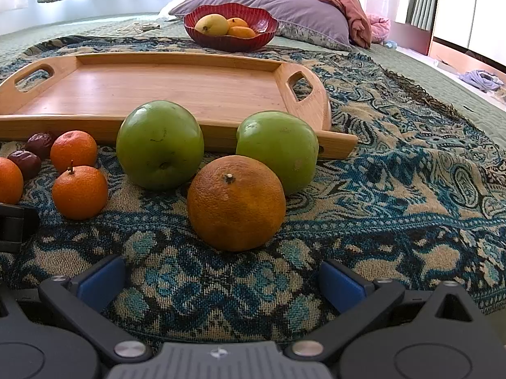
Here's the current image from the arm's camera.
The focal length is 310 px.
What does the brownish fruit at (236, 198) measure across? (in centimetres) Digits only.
4.9
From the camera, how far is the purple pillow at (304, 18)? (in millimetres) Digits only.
862
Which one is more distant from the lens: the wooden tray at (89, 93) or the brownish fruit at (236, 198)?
wooden tray
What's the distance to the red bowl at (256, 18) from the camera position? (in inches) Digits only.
25.9
